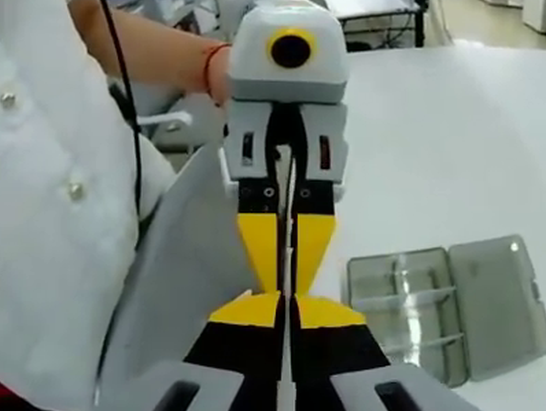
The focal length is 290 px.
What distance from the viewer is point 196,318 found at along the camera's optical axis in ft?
0.93

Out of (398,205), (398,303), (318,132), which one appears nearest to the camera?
(318,132)

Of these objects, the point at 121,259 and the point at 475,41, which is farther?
the point at 475,41

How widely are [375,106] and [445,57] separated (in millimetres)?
323

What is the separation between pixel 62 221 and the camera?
0.16 m

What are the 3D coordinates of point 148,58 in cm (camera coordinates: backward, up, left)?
(-26.3, 15.2, 13.7)

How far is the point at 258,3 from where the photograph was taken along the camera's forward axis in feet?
0.47

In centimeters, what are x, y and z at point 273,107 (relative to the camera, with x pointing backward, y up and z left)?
(-18.4, 6.4, 0.0)

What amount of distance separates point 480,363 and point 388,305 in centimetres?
13.0

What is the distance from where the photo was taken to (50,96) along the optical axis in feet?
0.50

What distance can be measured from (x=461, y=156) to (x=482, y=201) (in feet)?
0.32

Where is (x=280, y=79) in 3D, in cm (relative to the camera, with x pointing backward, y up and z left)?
(-16.2, 7.5, -0.4)

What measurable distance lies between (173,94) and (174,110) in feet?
0.35

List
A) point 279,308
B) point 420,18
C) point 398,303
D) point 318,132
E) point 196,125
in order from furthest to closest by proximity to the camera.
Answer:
point 196,125
point 420,18
point 398,303
point 318,132
point 279,308

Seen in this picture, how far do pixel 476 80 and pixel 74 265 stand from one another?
2.555ft

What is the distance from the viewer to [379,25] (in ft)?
7.65

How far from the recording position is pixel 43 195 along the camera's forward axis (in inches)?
5.82

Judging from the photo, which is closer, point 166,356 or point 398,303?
point 166,356

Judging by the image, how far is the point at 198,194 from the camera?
32.2cm

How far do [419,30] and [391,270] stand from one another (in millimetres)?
862

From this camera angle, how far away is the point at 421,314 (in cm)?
28.8

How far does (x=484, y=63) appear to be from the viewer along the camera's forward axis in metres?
0.55
